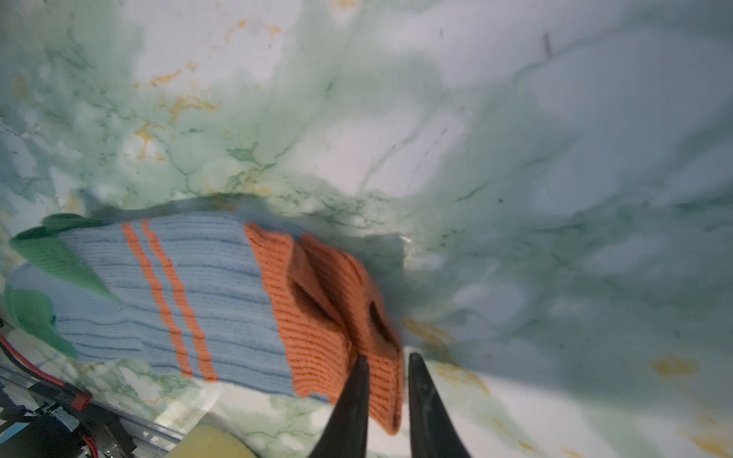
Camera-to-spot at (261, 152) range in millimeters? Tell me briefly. Depth: 94 millimeters.
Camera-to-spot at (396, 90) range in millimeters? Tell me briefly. Depth: 72 millimeters.
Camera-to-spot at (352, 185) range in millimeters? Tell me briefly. Depth: 87 millimeters.
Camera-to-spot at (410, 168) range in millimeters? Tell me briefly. Depth: 78 millimeters.
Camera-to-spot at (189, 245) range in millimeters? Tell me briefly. Depth: 115 millimeters.
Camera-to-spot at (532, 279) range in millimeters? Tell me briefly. Depth: 78 millimeters.
